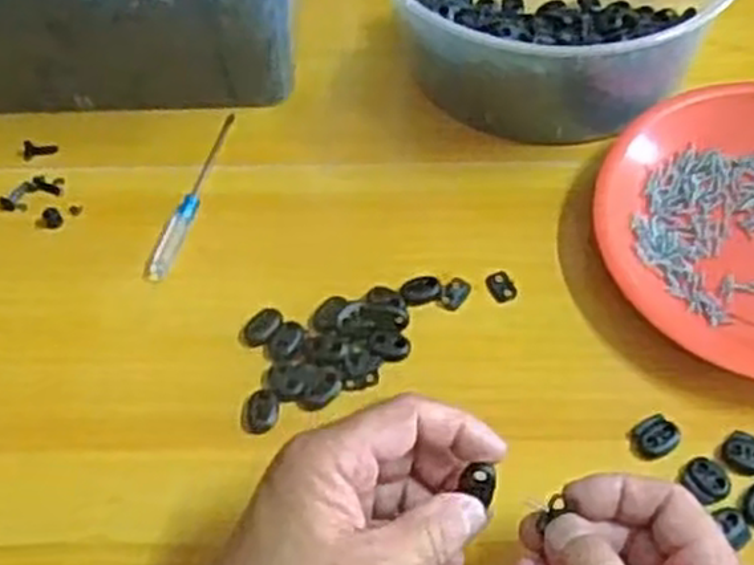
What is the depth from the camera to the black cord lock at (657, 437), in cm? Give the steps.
Opposite edges: (634, 450), (678, 426)
Physical size across the line of sight ≈ 2.4 cm
Size in the image = √((678 − 634)² + (450 − 426)²) = 50 px
Focal length ≈ 1000 px
Distance from the camera = focal length × physical size ÷ size in the image = 1000 × 2.4 ÷ 50 = 48.0 cm
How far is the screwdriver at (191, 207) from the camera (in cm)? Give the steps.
Opposite edges: (234, 113), (150, 281)
Physical size across the line of sight ≈ 10.7 cm
Size in the image = √((234 − 150)² + (281 − 113)²) = 188 px
Distance from the camera = focal length × physical size ÷ size in the image = 1000 × 10.7 ÷ 188 = 56.9 cm
